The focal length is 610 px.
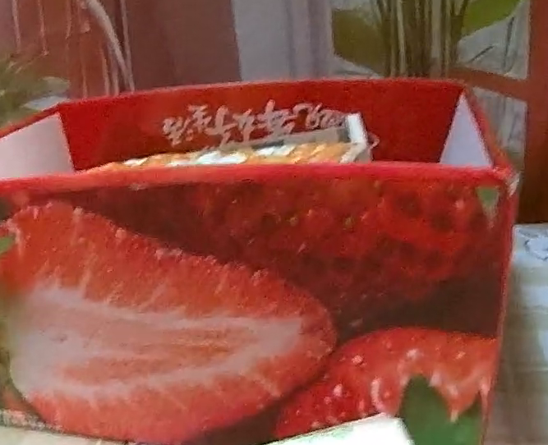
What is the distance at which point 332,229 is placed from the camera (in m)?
0.203

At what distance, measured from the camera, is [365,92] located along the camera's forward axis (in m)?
0.402

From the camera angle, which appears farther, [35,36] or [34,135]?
[35,36]

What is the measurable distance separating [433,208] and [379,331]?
0.050 metres

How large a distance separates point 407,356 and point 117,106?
31.7 cm

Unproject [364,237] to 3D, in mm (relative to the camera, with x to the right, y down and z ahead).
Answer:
(30, 5, 201)

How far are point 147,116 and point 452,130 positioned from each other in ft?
0.705

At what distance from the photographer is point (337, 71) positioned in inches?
23.57

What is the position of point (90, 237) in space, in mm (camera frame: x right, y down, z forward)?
(-69, 4, 227)

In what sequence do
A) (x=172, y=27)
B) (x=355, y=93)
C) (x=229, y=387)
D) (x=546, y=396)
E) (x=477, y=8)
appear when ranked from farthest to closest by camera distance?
(x=172, y=27) → (x=477, y=8) → (x=355, y=93) → (x=546, y=396) → (x=229, y=387)

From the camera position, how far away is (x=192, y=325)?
230 millimetres

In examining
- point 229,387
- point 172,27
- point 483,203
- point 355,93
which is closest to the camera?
point 483,203

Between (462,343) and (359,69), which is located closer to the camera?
(462,343)

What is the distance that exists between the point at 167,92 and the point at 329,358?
0.277 m

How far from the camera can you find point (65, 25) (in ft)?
1.978

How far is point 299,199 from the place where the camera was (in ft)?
0.664

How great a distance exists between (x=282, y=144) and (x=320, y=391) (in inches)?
9.12

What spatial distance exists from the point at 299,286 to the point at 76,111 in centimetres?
31.1

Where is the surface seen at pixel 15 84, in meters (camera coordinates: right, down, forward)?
(-0.283, -0.168, 0.637)

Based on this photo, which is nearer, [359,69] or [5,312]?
[5,312]

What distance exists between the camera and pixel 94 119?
1.491 ft

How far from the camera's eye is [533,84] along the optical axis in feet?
1.777

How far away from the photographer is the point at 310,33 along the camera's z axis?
1.919 feet
